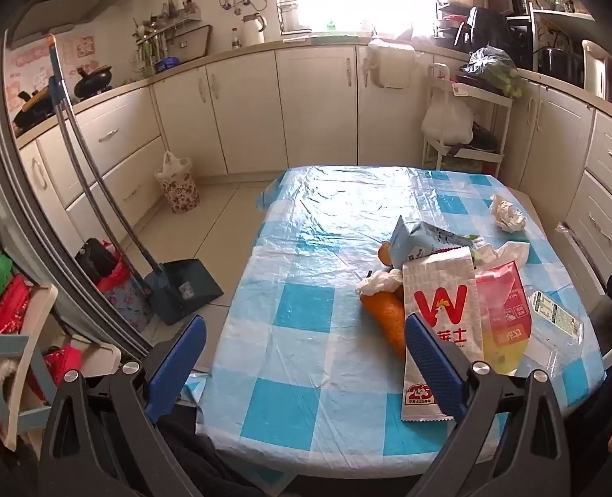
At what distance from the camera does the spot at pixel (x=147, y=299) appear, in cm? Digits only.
70.8

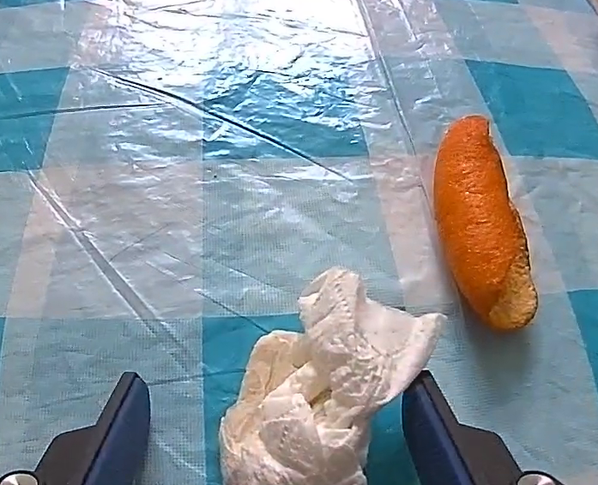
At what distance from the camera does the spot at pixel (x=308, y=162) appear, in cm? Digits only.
17.2

